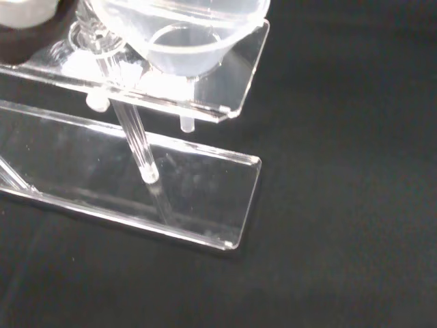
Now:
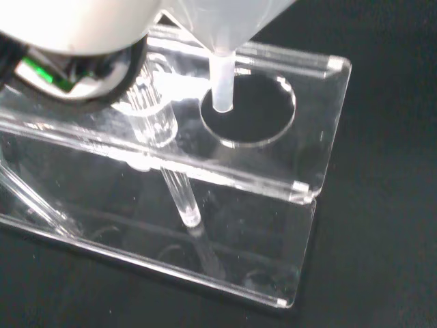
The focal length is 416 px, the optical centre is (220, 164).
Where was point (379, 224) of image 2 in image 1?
[314, 180]
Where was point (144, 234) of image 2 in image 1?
[107, 191]
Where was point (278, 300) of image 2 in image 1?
[225, 242]
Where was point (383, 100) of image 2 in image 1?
[322, 77]
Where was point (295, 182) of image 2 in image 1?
[220, 106]
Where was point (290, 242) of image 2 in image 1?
[237, 196]
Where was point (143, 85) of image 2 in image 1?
[100, 34]
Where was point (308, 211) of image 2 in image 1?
[254, 169]
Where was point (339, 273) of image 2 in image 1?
[279, 220]
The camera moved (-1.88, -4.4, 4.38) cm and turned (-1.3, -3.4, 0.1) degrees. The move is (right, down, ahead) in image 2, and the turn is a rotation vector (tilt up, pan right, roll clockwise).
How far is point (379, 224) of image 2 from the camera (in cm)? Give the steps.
In image 1: (314, 180)
Lens distortion: small
Without the rotation = (314, 180) rotated by (1.3, 3.4, -0.1) degrees = (340, 171)
Disparity in y = 171 - 224 = -53 px
Pixels from centre = 171 - 164 = 7 px
Depth = (focal length * move down - pixels from centre * move ahead) / disparity = (416 * (-4.4) - 7 * 4.38) / (-53) = (-1830.4 - 30.66) / (-53) = -1861.06 / (-53) = 35.1 cm
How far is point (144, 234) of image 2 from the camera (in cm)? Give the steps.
In image 1: (107, 191)
Lens distortion: small
Without the rotation = (107, 191) rotated by (1.3, 3.4, -0.1) degrees = (133, 181)
Disparity in y = 181 - 234 = -53 px
Pixels from centre = 181 - 164 = 17 px
Depth = (focal length * move down - pixels from centre * move ahead) / disparity = (416 * (-4.4) - 17 * 4.38) / (-53) = (-1830.4 - 74.46) / (-53) = -1904.86 / (-53) = 35.9 cm
